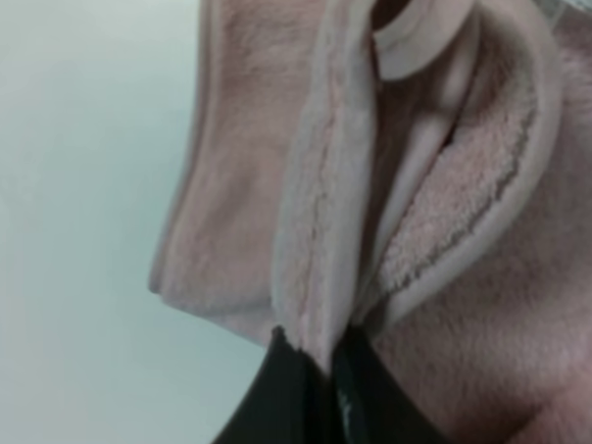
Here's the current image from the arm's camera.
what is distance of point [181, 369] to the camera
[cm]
28.3 centimetres
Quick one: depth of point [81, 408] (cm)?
30.0 centimetres
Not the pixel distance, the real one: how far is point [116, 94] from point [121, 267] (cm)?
8.1 centimetres
